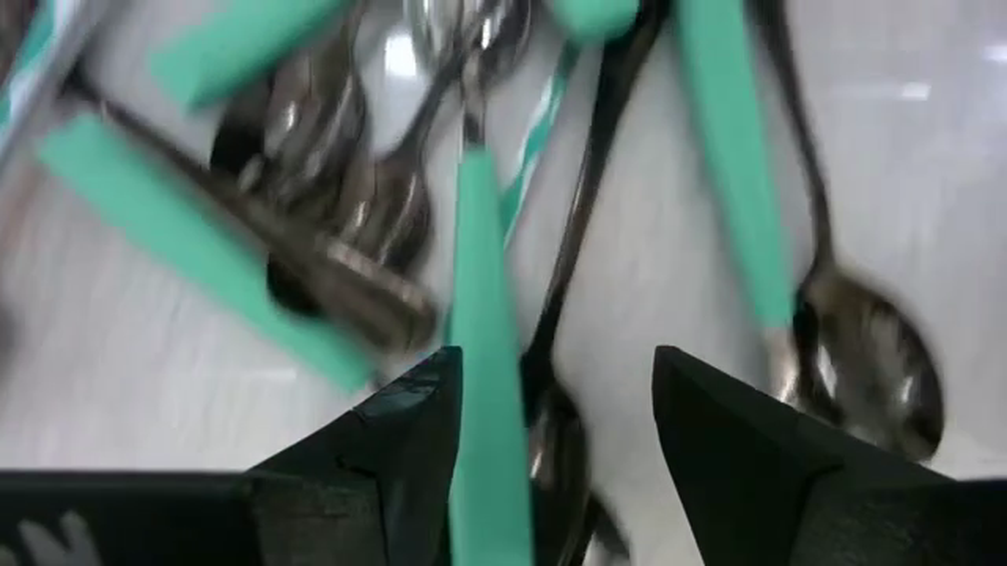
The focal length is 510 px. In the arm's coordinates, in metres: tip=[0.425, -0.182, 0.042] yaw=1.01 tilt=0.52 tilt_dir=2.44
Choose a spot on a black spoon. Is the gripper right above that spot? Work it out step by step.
Black spoon: pixel (571, 511)
Where the gripper would land: (536, 375)
Error right in the image ≈ 0.008 m
Error up in the image ≈ -0.035 m
Image right, in the arm's axes = (cos(yaw), sin(yaw)) = (cos(1.01), sin(1.01)) = (0.532, 0.847)
Image up, in the arm's axes = (-sin(yaw), cos(yaw)) = (-0.847, 0.532)
Move = error right × image right + error up × image up = 0.008 × (0.532, 0.847) + (-0.035) × (-0.847, 0.532) = (0.034, -0.012) m
Goal = tip + move = (0.425, -0.182) + (0.034, -0.012) = (0.459, -0.194) m
Distance to move = √(0.034² + (-0.012)²) = 0.036 m
Lined up (within 0.02 m)? 0.036 ≥ 0.02, so no
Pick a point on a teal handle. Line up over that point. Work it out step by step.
Teal handle: pixel (715, 38)
Where the gripper would land: (536, 375)
Error right in the image ≈ 0.052 m
Error up in the image ≈ 0.096 m
Image right, in the arm's axes = (cos(yaw), sin(yaw)) = (cos(1.01), sin(1.01)) = (0.532, 0.847)
Image up, in the arm's axes = (-sin(yaw), cos(yaw)) = (-0.847, 0.532)
Move = error right × image right + error up × image up = 0.052 × (0.532, 0.847) + 0.096 × (-0.847, 0.532) = (-0.054, 0.095) m
Goal = tip + move = (0.425, -0.182) + (-0.054, 0.095) = (0.371, -0.087) m
Distance to move = √((-0.054)² + 0.095²) = 0.109 m
Lined up to begin with (within 0.02 m)? 0.109 ≥ 0.02, so no
